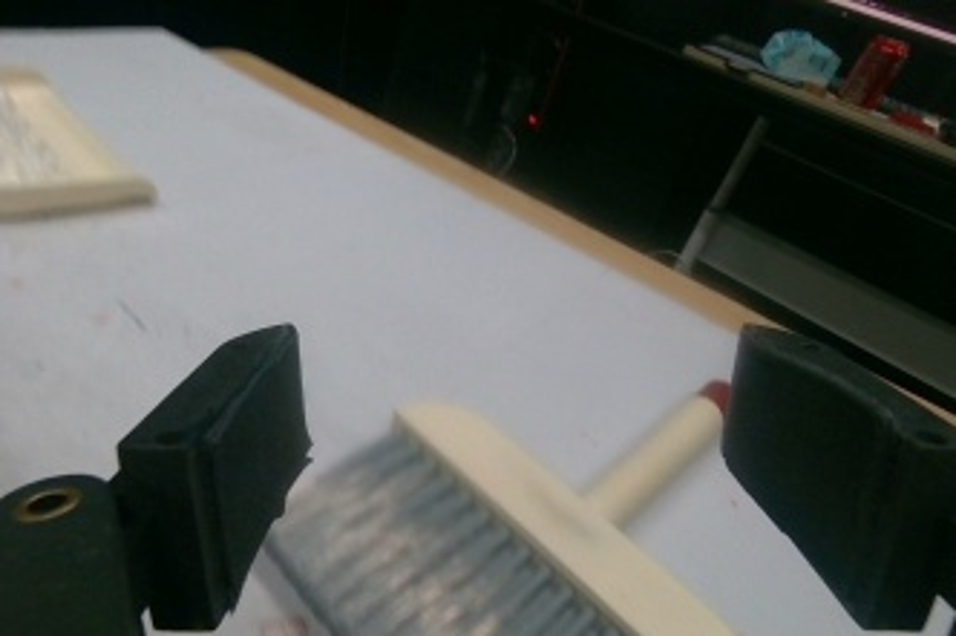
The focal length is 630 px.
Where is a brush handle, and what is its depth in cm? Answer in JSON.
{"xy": [681, 438], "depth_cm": 31.8}
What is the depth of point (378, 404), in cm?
28.4
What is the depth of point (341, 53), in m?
1.534
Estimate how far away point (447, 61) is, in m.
1.669
